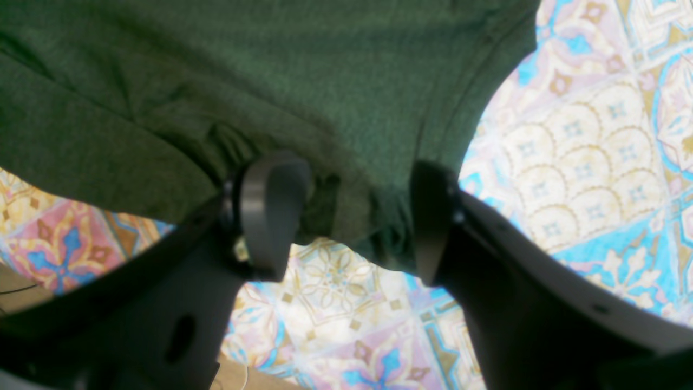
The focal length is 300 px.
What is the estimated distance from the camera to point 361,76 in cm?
18.3

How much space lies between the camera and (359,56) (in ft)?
0.59

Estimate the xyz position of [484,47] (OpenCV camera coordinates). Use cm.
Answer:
(8.3, -8.9, 17.8)

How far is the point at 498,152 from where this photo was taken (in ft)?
0.62

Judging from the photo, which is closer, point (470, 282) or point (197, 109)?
point (470, 282)

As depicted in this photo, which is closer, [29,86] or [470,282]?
[470,282]

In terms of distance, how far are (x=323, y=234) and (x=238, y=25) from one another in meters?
0.14

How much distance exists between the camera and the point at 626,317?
0.05 metres

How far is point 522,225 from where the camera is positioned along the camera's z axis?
19.7 centimetres

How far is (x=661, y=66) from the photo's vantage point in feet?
0.59

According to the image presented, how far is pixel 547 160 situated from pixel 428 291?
116 mm

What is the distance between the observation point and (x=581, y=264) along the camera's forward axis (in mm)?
200

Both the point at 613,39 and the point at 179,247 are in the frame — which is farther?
the point at 613,39

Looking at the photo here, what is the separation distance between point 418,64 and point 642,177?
0.536ft

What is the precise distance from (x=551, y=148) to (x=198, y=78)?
22.6cm

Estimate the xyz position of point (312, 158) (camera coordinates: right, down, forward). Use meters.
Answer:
(-0.021, -0.023, 0.188)

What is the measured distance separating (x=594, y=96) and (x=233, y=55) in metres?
0.22

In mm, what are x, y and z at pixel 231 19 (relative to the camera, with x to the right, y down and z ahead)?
(-69, -106, 178)

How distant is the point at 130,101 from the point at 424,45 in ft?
0.61

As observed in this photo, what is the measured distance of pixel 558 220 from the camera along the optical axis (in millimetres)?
196

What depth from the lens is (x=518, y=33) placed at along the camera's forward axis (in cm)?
17.6
